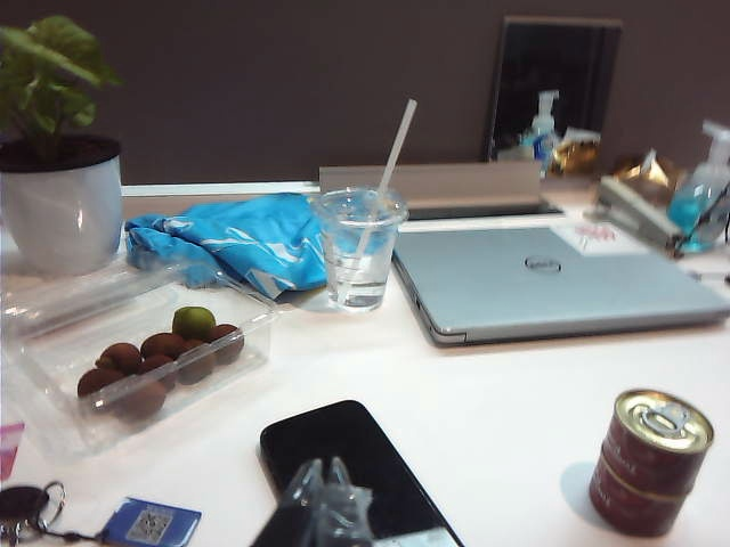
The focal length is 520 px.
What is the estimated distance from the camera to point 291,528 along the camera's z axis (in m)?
0.079

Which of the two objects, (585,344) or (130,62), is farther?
(130,62)

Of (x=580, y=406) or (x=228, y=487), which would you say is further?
(x=580, y=406)

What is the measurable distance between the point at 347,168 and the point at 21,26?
45.2 centimetres

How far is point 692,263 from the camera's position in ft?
2.196

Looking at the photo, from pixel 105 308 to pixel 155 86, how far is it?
361 millimetres

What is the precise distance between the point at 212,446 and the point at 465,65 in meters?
0.652

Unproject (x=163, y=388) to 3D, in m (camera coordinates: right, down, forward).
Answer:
(-0.149, 0.080, 0.368)

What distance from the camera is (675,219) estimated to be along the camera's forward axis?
702 mm

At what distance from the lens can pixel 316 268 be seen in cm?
55.6

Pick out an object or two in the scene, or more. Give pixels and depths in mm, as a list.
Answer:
- black phone (347,455): 349 mm

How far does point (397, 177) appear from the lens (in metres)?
0.804

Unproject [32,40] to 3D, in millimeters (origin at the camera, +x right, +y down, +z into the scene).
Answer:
(-294, -202, 444)

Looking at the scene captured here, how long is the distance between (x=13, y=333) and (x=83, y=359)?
3.09 inches

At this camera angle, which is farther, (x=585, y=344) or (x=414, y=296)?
(x=414, y=296)

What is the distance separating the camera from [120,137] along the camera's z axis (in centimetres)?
74.2

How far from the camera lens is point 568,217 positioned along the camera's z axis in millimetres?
794

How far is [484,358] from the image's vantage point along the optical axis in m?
0.471
